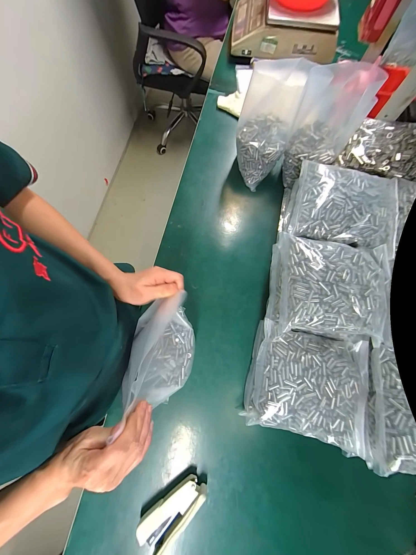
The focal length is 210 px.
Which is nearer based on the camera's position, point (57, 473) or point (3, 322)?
point (3, 322)

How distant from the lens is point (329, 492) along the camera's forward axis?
38.1 centimetres

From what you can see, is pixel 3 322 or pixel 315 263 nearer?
pixel 3 322

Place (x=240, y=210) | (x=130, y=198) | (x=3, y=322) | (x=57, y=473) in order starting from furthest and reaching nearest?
(x=130, y=198) → (x=240, y=210) → (x=57, y=473) → (x=3, y=322)

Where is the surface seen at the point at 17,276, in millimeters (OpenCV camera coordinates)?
(-127, -1, 138)

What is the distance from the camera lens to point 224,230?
517 mm

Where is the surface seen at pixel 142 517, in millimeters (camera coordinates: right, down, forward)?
(-111, 405, 351)

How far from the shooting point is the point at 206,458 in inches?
15.47

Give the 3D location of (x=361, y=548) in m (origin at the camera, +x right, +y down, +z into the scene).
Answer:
(0.265, 0.469, 0.359)

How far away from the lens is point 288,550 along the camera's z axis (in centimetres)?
35.7

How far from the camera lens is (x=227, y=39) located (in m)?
0.739

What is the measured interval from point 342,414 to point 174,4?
1.526 meters

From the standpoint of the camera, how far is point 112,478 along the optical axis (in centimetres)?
22.5

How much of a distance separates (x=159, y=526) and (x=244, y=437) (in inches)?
7.55

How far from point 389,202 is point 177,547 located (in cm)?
71.5

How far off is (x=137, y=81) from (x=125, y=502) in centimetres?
168.1

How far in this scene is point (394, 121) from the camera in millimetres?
449

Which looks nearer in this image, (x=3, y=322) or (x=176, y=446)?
(x=3, y=322)

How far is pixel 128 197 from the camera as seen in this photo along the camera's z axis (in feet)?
4.634

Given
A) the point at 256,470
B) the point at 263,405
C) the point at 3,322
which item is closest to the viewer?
the point at 3,322

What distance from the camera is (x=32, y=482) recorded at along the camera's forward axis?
22.8 centimetres

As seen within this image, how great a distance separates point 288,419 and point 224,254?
0.340 metres

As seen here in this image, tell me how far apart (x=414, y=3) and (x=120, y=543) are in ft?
4.317
